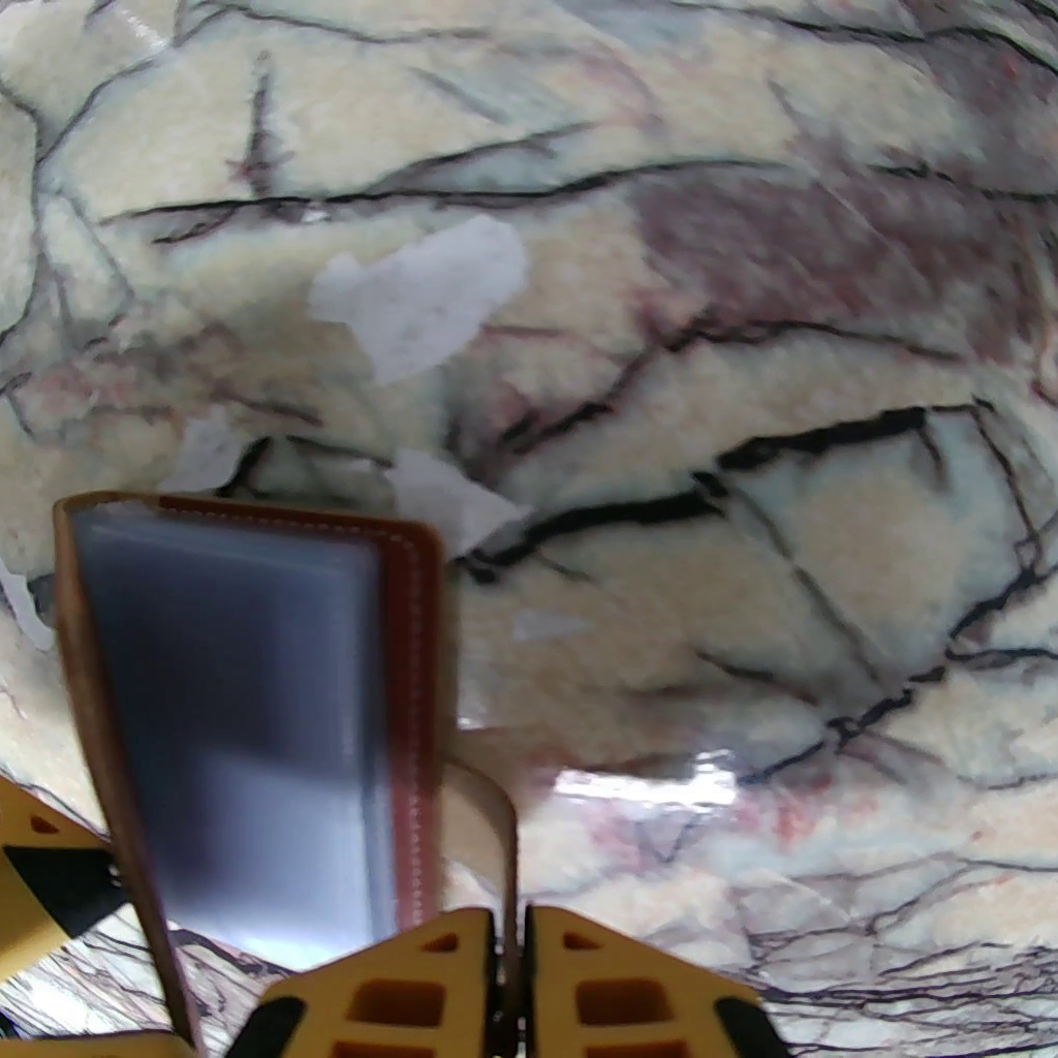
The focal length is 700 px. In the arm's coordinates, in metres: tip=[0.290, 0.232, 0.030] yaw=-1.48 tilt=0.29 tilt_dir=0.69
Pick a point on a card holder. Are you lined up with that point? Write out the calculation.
Card holder: pixel (251, 659)
Spot straight below the gripper: (556, 769)
Offset right in the image ≈ -0.048 m
Offset up in the image ≈ 0.024 m
Image right, in the arm's axes = (cos(yaw), sin(yaw)) = (cos(-1.48), sin(-1.48)) = (0.091, -0.996)
Image up, in the arm's axes = (-sin(yaw), cos(yaw)) = (0.996, 0.091)
Move = offset right · image right + offset up · image up = -0.048 · (0.091, -0.996) + 0.024 · (0.996, 0.091) = (0.020, 0.050) m
Target = tip + move = (0.290, 0.232) + (0.020, 0.050) = (0.310, 0.282) m
Length of the move = √(0.020² + 0.050²) = 0.054 m
Lined up (within 0.02 m)? 0.054 ≥ 0.02, so no
